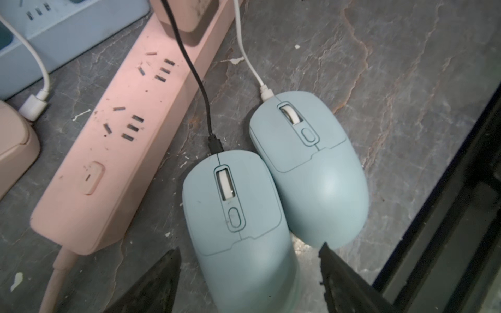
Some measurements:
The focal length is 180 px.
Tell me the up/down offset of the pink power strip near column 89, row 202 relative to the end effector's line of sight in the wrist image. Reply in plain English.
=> I'd say 1.8 centimetres up.
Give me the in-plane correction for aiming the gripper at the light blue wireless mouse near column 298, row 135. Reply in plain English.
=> 3.1 centimetres right and 4.9 centimetres up.
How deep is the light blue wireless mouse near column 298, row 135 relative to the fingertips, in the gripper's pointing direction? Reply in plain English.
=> 4.4 centimetres ahead.
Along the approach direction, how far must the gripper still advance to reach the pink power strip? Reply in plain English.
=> 2.0 centimetres more.
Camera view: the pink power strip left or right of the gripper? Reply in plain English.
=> My answer: left.
